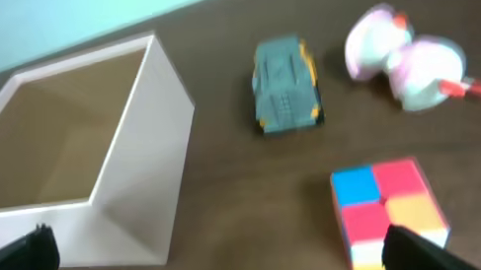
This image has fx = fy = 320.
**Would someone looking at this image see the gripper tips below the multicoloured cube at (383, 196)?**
yes

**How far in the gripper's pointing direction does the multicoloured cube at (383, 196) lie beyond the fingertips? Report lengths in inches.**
3.2 in

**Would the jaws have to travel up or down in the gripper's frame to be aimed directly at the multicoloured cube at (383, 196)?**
down

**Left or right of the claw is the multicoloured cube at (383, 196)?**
right

